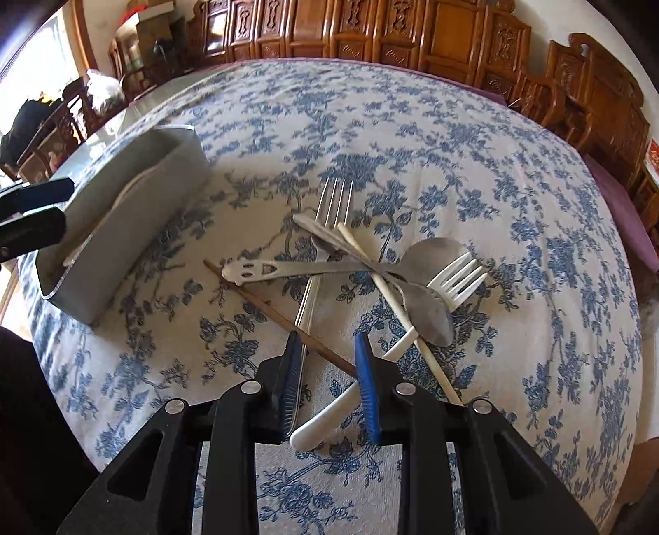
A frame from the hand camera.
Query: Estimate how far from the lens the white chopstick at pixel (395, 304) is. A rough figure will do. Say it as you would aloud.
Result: Fifteen centimetres
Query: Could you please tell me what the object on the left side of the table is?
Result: It is a grey, open rectangular container.
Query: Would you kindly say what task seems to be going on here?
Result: Picking up or sorting utensils
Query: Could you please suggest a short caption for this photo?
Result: Robot gripper over utensils on a floral tablecloth
